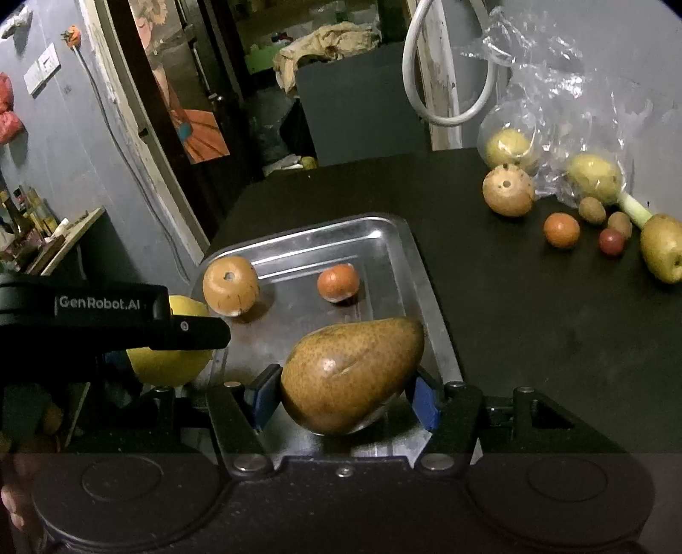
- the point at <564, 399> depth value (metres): 0.143
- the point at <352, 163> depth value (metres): 0.417
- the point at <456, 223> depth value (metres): 0.277
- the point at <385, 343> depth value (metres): 0.117
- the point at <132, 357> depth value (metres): 0.149
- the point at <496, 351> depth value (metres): 0.178
